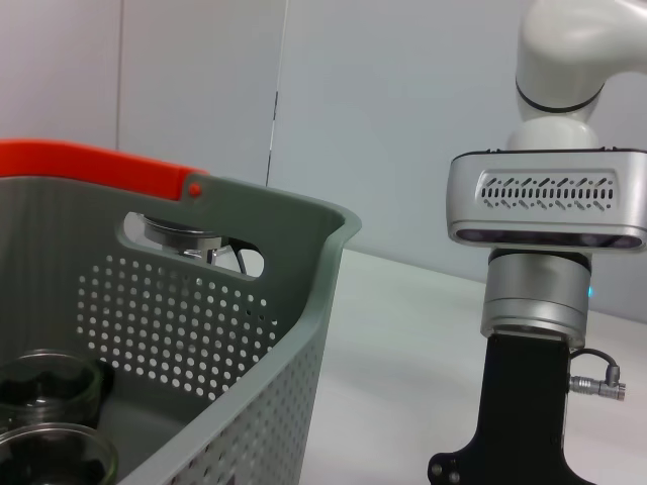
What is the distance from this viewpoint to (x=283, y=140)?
93.1cm

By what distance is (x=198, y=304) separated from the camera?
1.386ft

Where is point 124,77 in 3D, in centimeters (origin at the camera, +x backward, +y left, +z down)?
(-57.3, 17.7, -15.6)

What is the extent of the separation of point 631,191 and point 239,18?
1.869 ft

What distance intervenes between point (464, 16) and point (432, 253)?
0.32 metres

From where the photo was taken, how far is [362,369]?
1.897 ft

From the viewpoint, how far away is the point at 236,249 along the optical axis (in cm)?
57.3

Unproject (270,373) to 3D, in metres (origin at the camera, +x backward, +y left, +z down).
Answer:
(-0.244, 0.018, 0.050)

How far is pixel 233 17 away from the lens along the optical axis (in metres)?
0.73

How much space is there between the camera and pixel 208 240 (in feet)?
1.82

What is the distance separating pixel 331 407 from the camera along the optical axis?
1.670 feet

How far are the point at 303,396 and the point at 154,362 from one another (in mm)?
160

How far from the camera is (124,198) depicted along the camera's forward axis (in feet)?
1.39

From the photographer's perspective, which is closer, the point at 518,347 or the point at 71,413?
the point at 518,347

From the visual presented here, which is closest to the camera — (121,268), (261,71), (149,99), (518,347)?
(518,347)

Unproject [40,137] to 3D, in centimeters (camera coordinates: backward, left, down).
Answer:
(-49.4, 21.9, -8.6)

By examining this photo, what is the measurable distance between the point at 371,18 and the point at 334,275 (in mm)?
626

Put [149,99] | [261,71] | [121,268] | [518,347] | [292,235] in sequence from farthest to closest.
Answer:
[261,71] → [149,99] → [121,268] → [292,235] → [518,347]

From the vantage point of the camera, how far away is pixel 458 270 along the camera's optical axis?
87.5 cm

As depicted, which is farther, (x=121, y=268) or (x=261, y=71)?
(x=261, y=71)

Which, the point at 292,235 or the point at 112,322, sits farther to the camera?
the point at 112,322

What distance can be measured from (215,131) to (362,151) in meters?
0.23

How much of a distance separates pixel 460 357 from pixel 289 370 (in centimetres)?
38.2
